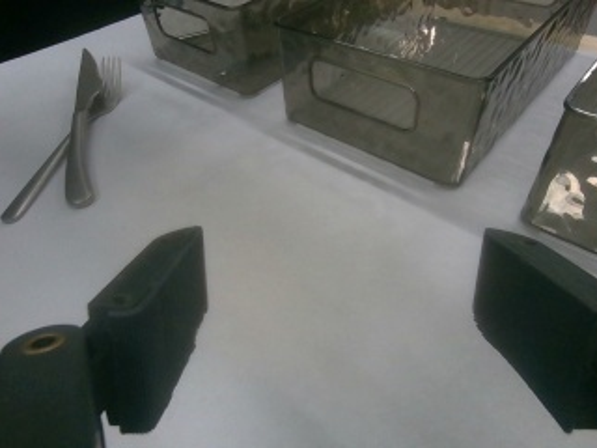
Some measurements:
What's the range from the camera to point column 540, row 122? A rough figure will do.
About 12 in

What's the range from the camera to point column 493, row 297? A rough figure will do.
About 4 in

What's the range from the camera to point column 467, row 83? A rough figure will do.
About 8 in

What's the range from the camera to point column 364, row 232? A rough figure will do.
About 10 in

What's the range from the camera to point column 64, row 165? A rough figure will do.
About 12 in

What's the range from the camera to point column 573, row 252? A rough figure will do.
About 9 in

